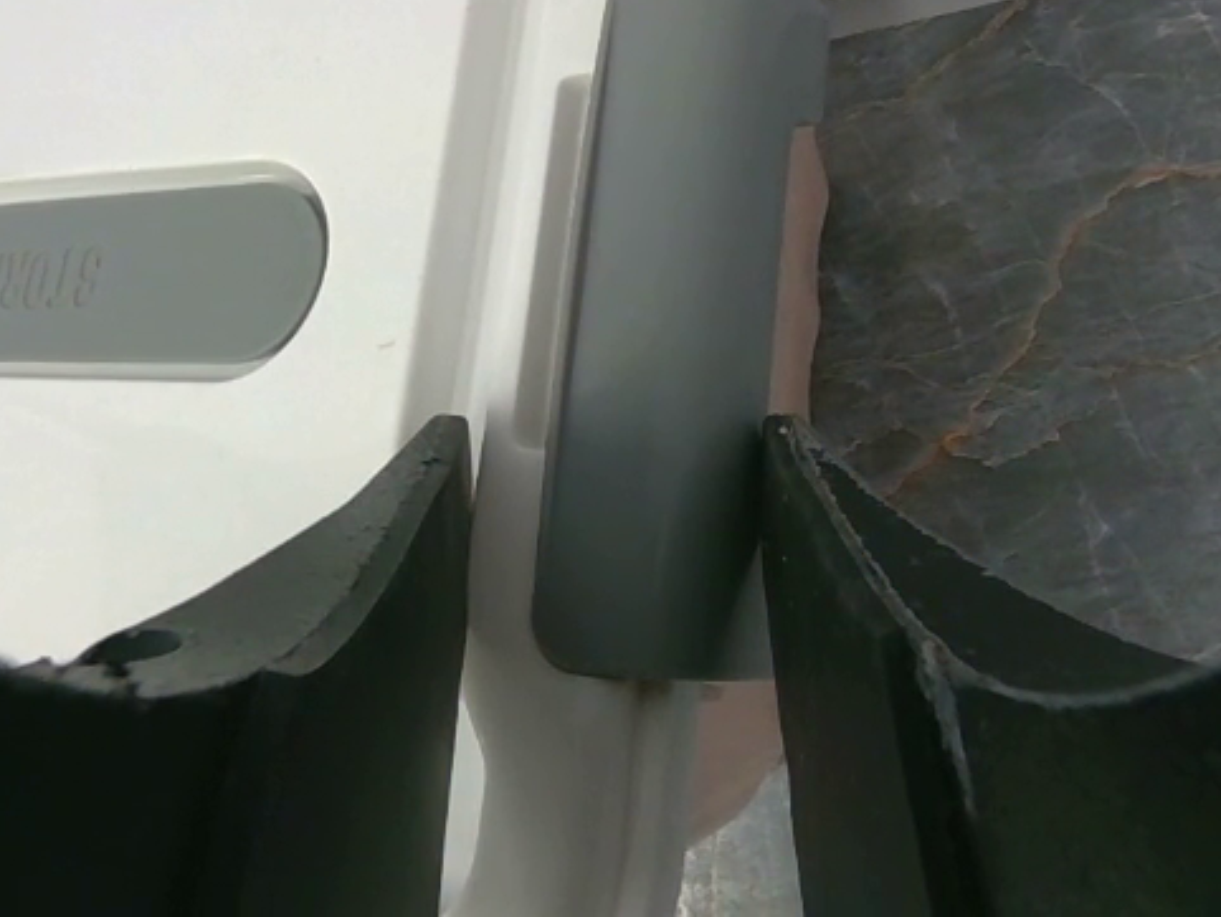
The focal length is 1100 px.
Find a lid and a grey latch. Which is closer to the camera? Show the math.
Lid: at (216, 18), depth ≈ 19.7 cm
Grey latch: at (708, 79), depth ≈ 14.8 cm
Compare the depths: 14.8 < 19.7
Closer to the camera: grey latch
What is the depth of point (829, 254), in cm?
30.2
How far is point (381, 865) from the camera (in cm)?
8.0
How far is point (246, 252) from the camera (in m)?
0.176
